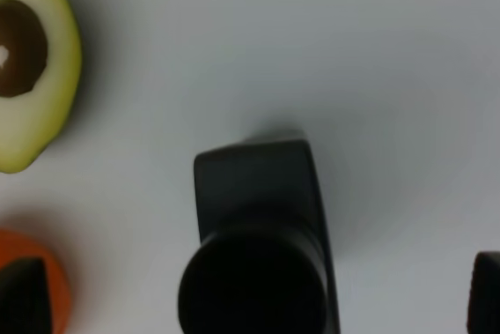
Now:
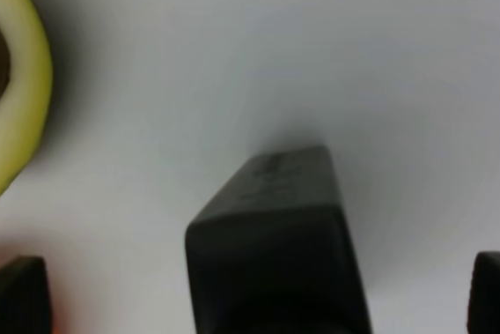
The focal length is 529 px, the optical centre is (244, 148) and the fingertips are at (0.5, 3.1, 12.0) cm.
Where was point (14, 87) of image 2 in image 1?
[49, 72]
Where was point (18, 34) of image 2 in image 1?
[55, 28]
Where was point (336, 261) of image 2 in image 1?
[301, 177]
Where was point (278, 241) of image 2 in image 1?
[261, 163]
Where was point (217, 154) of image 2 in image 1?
[214, 139]
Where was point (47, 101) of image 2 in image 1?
[75, 86]
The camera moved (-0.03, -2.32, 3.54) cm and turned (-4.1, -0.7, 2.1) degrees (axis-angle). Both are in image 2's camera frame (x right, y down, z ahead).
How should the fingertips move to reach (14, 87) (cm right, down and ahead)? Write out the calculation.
Match in image 1: (49, 72)
Lens distortion: small
Corrected for the turn = (49, 72) rotated by (4.1, 0.7, -2.1) degrees = (51, 41)
Shift in y = 41 - 87 = -46 px
Pixels from centre = 41 - 148 = -107 px
Depth = (focal length * move down - pixels from centre * move ahead) / shift = (529 * (-2.32) - (-107) * 3.54) / (-46) = (-1227.28 - (-378.78)) / (-46) = -848.5 / (-46) = 18.4 cm
Right of the camera = (x - centre x) * depth / focal length = (14 - 244) * 18.4 / 529 = -8.0 cm
Down from the camera = (y - centre y) * depth / focal length = (87 - 148) * 18.4 / 529 = -2.1 cm
From the fingertips = (right, down, depth) - fingertips = (-8.0, -2.1, 18.4) - (0.5, 3.1, 12.0) = (-8.5, -5.2, 6.4) cm
Between the fingers? no
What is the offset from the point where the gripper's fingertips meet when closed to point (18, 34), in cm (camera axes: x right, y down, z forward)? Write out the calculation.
Match in image 1: (55, 28)
Lens distortion: small
Corrected for the turn = (55, 28) rotated by (4.1, 0.7, -2.1) degrees = (54, -5)
Shift in y = -5 - 34 = -39 px
Pixels from centre = -5 - 148 = -153 px
Depth = (focal length * move down - pixels from centre * move ahead) / shift = (529 * (-2.32) - (-153) * 3.54) / (-39) = (-1227.28 - (-541.62)) / (-39) = -685.66 / (-39) = 17.6 cm
Right of the camera ~ -7.4 cm
Down from the camera ~ -3.7 cm
From the fingertips = (right, down, depth) - fingertips = (-7.4, -3.7, 17.6) - (0.5, 3.1, 12.0) = (-7.9, -6.8, 5.6) cm
Between the fingers? no
